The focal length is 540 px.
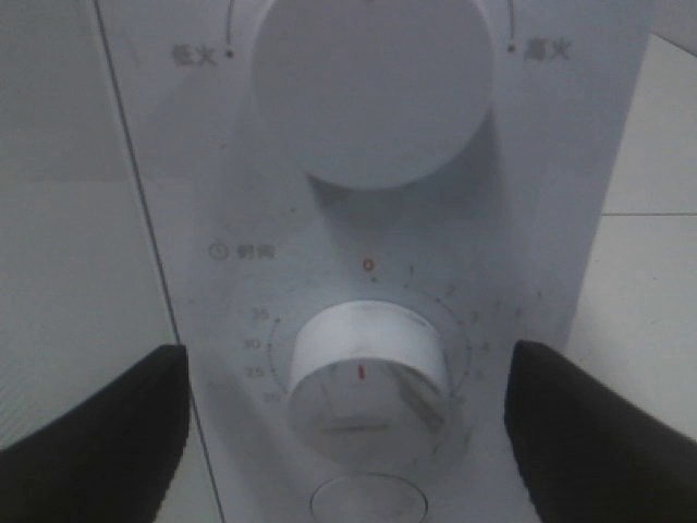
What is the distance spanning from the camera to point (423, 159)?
88 mm

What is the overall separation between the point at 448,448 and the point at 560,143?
0.298 ft

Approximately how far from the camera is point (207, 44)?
9.6cm

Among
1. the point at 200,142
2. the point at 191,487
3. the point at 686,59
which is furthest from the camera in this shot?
the point at 686,59

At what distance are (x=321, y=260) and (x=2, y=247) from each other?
71 mm

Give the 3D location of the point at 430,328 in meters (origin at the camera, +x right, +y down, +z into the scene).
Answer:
(0.019, 0.020, 0.125)

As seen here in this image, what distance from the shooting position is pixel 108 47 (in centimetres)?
9.7

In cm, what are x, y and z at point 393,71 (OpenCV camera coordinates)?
(0.7, -2.5, 8.1)

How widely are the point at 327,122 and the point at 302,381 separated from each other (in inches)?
2.30

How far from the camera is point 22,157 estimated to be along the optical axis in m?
0.110

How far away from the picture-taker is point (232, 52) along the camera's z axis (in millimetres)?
96

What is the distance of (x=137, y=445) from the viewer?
0.302ft

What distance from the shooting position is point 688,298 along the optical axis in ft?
1.080

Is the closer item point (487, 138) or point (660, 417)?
point (487, 138)

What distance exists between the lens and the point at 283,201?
0.365 ft

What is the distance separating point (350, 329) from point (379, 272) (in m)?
0.014

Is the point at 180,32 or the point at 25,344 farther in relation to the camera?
the point at 25,344

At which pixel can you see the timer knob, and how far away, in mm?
(365, 381), 115 mm
